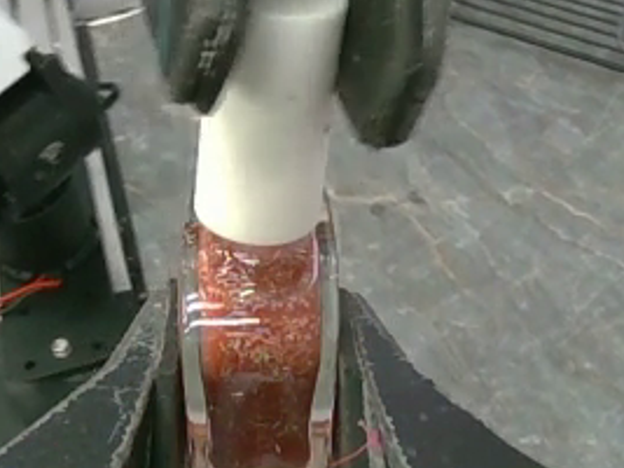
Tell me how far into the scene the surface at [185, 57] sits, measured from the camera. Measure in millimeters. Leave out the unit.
90
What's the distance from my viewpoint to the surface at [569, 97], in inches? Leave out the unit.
25.9
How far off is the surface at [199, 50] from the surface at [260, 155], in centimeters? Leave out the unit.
1.9
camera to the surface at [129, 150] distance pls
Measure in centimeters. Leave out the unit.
65.2
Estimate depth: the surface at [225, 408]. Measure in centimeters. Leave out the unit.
11.7
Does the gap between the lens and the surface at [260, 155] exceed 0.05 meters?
yes
